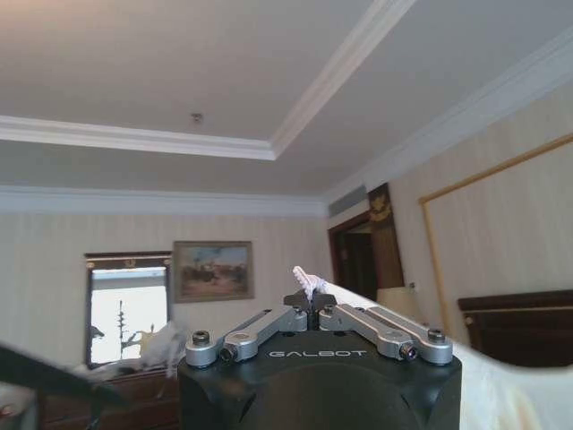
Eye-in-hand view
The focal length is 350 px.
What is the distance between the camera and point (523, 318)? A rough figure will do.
Looks like 2.02 metres.
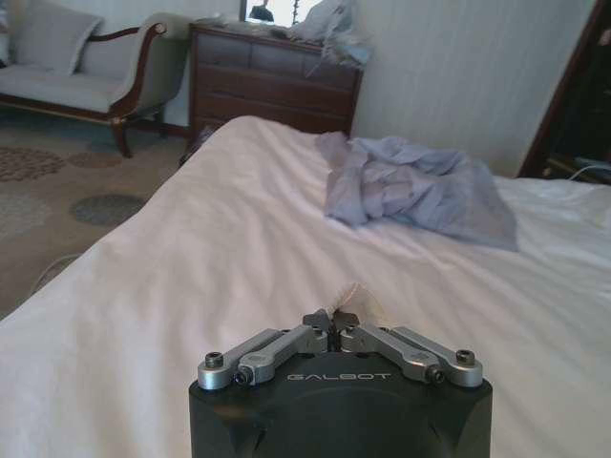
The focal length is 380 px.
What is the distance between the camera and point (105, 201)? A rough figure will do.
Looks like 1.89 metres.
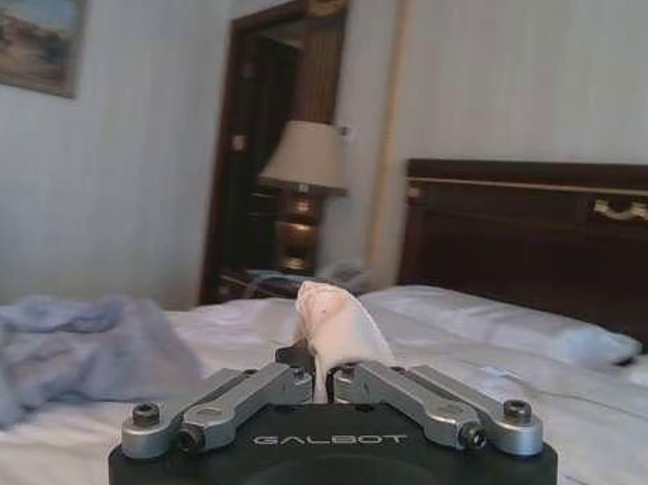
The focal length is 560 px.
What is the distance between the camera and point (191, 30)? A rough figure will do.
Looks like 3.51 metres.
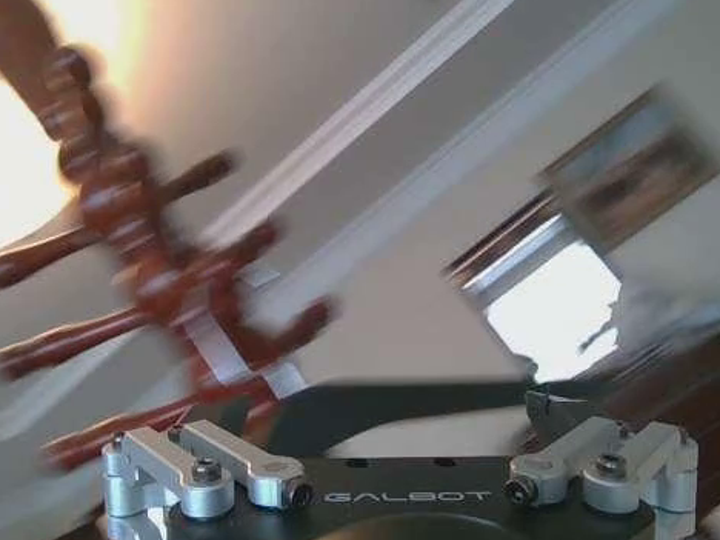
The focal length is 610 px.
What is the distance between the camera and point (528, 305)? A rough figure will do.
Looks like 3.09 metres.
